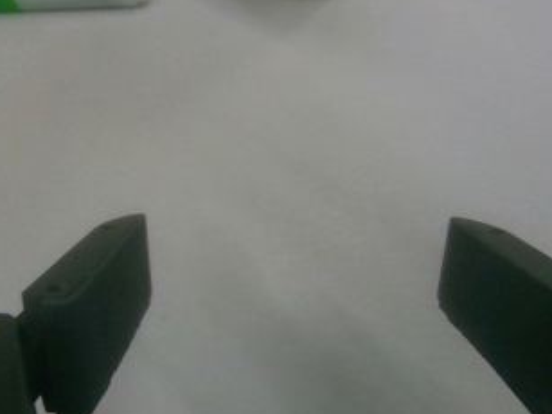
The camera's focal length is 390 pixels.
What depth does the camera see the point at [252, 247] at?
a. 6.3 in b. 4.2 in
a
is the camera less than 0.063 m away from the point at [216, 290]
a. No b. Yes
a
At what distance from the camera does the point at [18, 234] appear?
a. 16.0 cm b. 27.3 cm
a
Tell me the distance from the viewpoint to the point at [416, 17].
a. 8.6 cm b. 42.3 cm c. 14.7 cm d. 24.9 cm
d
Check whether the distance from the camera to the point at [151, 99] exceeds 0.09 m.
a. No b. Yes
b
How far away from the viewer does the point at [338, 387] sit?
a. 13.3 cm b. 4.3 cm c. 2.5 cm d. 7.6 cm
a
